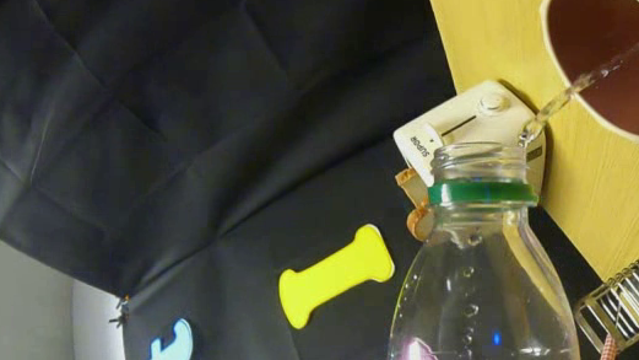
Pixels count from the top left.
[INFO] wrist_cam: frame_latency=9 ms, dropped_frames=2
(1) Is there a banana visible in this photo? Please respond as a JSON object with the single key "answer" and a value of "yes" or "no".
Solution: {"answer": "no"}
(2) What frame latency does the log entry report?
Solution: The log entry reports a frame latency of 9 ms.
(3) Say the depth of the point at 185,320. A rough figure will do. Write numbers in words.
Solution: One hundred fourteen centimetres.
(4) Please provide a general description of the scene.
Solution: Liquid is being poured from a vessel with a brown interior towards a transparent bottle in the foreground. Behind the bottle are a white device, a bright yellow flat shape and part of a light blue shape, set against black fabric. A pale yellow wood-like surface is visible on the right.
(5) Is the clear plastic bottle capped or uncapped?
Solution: Uncapped, with its mouth open
